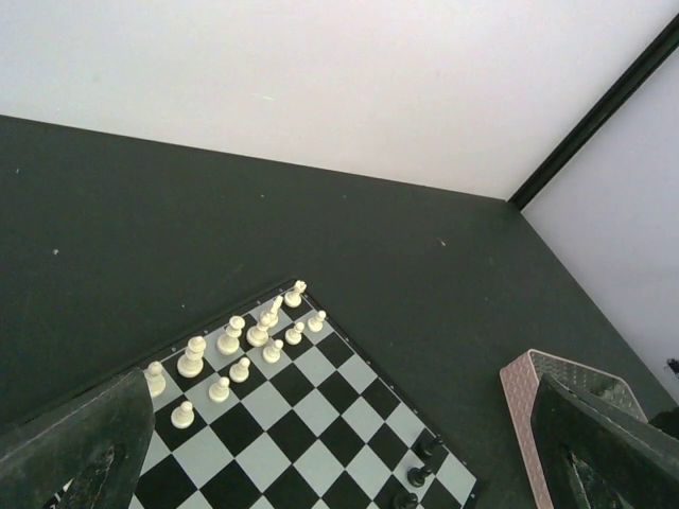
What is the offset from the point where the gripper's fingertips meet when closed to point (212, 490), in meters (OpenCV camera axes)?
(-0.089, 0.127, 0.187)

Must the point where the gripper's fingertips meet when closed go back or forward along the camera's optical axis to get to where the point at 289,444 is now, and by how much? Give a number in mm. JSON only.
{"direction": "forward", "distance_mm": 232}

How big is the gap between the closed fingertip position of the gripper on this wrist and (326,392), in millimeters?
292

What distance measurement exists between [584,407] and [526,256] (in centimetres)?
75.3

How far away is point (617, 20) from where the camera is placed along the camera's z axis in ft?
2.168

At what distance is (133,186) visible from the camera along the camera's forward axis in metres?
0.462

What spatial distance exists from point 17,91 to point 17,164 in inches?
4.14

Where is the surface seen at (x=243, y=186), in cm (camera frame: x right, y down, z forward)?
(-12.8, -9.4, 54.7)

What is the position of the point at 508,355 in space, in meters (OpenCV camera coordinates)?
(0.222, 0.129, 0.547)

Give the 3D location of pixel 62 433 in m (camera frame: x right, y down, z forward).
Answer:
(-0.045, 0.029, 0.067)

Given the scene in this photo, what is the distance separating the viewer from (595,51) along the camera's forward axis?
2.275 ft

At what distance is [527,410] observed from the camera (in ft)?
1.496

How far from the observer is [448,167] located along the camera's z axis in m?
0.794

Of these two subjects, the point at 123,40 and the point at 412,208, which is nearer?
the point at 123,40

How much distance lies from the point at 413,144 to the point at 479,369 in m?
0.398

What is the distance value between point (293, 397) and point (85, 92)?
0.423 m

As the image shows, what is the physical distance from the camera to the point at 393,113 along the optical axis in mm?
655

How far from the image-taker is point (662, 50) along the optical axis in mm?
709

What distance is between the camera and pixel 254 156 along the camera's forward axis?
0.629 m

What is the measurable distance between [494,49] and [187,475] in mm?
670

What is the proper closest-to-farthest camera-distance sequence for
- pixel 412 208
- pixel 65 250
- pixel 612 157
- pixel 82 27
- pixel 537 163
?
pixel 65 250 < pixel 82 27 < pixel 412 208 < pixel 612 157 < pixel 537 163

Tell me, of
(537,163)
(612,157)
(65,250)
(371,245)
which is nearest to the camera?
(65,250)

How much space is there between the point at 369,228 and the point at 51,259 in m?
0.385

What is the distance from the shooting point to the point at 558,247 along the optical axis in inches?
34.46

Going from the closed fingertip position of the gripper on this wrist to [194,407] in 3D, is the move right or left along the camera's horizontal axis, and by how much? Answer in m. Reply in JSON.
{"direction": "left", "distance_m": 0.112}

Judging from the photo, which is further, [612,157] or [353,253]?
[612,157]

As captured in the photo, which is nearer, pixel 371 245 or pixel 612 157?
pixel 371 245
